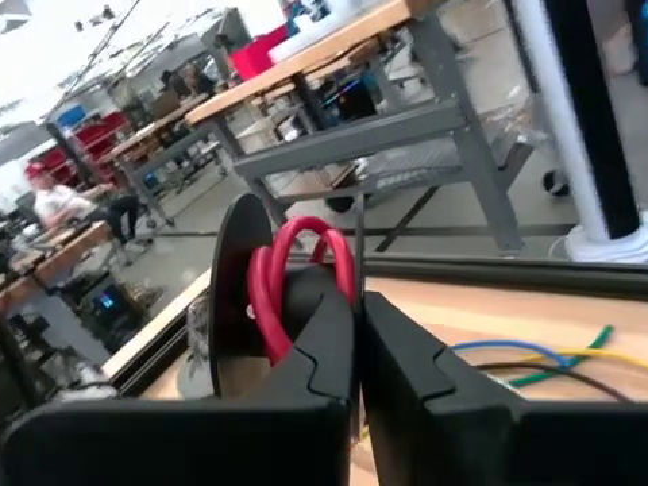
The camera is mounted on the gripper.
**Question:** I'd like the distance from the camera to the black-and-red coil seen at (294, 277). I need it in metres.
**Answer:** 0.12

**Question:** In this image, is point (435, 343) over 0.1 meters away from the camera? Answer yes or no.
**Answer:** no

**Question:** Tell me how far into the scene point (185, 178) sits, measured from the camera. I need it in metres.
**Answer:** 5.20

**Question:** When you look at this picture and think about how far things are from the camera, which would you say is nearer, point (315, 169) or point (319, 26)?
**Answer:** point (319, 26)

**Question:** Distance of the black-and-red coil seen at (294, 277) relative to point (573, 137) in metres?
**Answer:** 1.40

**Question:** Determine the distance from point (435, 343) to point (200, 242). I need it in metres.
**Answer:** 3.87

